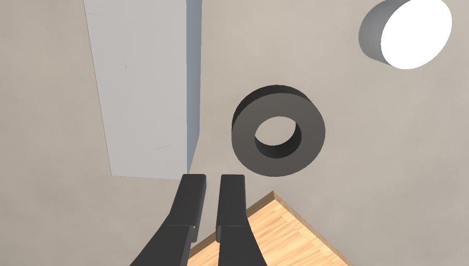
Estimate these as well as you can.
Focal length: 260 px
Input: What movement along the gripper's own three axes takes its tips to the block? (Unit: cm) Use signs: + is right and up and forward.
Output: (-3.1, 3.9, 2.1)
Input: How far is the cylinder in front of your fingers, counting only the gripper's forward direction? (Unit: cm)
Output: 5.2
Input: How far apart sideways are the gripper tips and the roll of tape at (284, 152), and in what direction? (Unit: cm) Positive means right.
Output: 4.5
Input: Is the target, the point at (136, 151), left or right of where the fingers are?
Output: left
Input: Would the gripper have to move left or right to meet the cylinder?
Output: right
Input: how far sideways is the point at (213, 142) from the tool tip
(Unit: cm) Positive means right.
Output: -0.8
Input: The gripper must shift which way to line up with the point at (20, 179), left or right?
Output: left
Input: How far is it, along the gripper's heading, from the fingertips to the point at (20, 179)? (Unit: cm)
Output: 7.9
